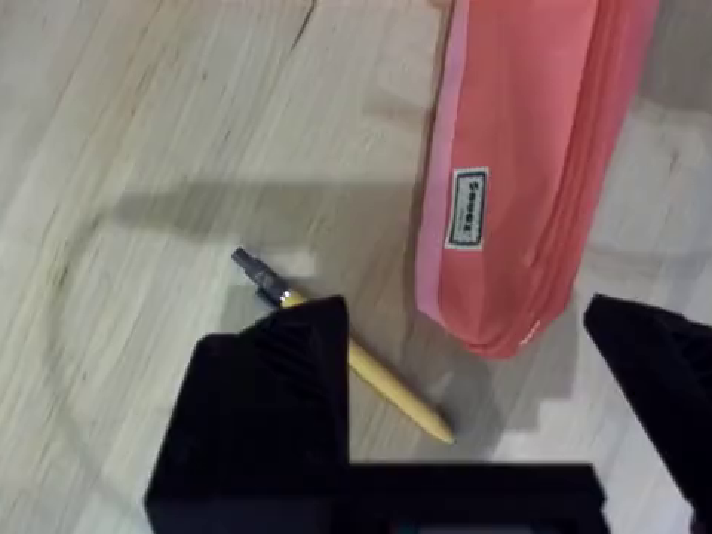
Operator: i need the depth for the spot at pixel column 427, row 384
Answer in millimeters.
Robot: 282 mm.
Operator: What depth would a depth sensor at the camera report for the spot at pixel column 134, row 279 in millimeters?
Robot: 266 mm.
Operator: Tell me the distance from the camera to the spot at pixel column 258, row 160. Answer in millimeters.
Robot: 273 mm.
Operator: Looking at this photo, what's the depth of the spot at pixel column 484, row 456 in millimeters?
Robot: 285 mm.
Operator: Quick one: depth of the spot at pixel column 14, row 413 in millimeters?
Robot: 259 mm.
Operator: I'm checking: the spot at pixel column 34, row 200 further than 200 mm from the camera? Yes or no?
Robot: Yes.
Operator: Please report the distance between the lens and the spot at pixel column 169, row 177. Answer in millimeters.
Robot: 268 mm.
